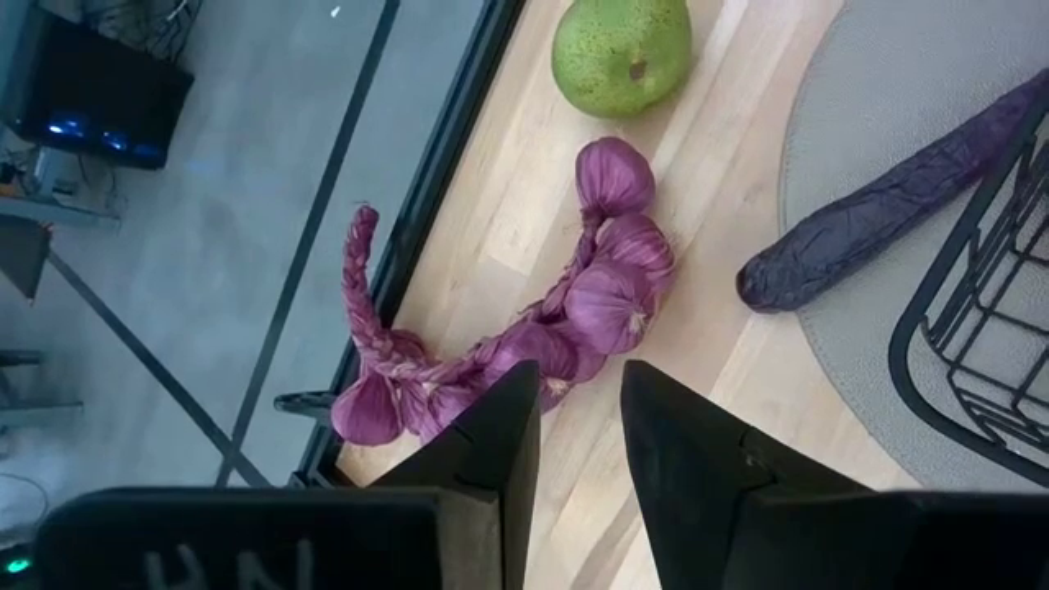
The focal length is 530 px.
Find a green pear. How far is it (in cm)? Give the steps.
Position in the image: (620, 53)
Opposite edges: (551, 59), (692, 59)
Size in pixels = 692 - 551 = 141 px
Actual size ≈ 8.2 cm
Distance = focal length × actual size / size in pixels = 530 × 8.2 / 141 = 30.8 cm
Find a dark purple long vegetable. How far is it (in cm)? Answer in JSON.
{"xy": [894, 195], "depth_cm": 24.4}
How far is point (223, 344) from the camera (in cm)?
215.6
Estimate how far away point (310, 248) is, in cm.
192.8
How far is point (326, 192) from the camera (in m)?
1.907
